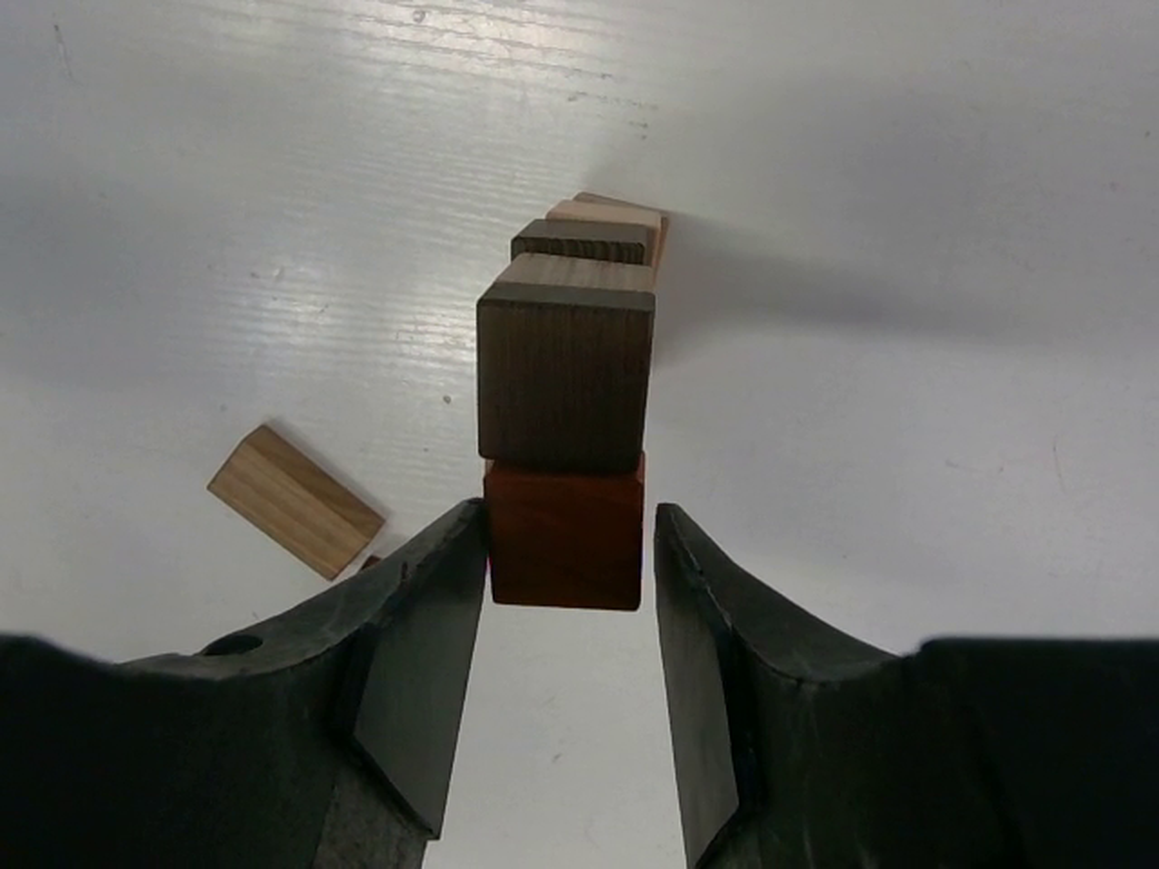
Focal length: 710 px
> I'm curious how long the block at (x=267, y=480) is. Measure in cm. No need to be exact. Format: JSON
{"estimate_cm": 6}
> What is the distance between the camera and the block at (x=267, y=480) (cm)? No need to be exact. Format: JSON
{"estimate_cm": 26}
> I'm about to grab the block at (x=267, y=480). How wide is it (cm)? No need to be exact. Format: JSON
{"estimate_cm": 3}
